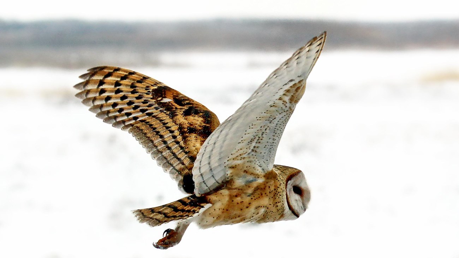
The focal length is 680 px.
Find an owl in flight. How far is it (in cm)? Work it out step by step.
Position in the image: (209, 145)
Endpoints: (77, 96), (303, 175)
Apparent span = sqrt((303 - 77)^2 + (175 - 96)^2) = 239 px
Actual span ≈ 48.0 cm
Depth = focal length * actual span / apparent span = 680 * 48.0 / 239 = 136.6 cm
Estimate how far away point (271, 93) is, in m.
1.150
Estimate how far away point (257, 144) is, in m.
1.263
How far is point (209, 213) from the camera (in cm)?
135.8
